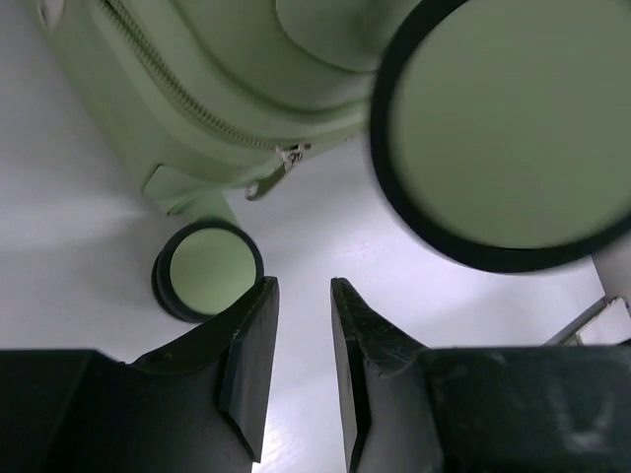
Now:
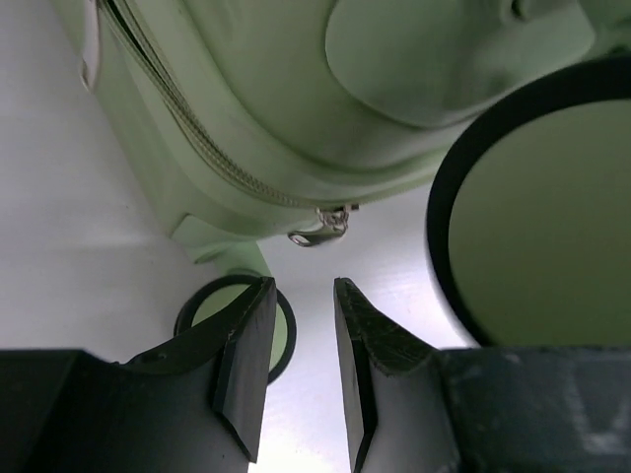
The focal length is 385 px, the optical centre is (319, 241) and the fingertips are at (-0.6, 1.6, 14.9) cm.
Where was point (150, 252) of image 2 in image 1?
[122, 210]
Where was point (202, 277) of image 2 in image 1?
[173, 227]
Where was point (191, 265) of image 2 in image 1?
[163, 217]
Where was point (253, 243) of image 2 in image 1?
[219, 191]
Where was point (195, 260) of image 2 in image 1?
[167, 211]
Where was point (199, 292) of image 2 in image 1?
[170, 240]
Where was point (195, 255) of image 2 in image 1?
[167, 207]
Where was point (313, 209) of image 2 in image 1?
[274, 149]
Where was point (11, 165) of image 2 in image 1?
out of view
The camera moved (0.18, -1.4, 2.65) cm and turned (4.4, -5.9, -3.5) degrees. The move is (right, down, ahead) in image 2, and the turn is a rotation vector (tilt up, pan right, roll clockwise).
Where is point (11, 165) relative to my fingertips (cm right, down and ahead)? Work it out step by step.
Match in image 1: out of view, so can't triangulate
Depth ≈ 19.5 cm
Right of the camera ≈ -15.9 cm
Down from the camera ≈ -3.9 cm
From the fingertips = (right, down, depth) − fingertips = (-15.9, -3.9, 19.5) − (-0.6, 1.6, 14.9) = (-15.3, -5.5, 4.6) cm
Would closing now pinch that exact spot? no
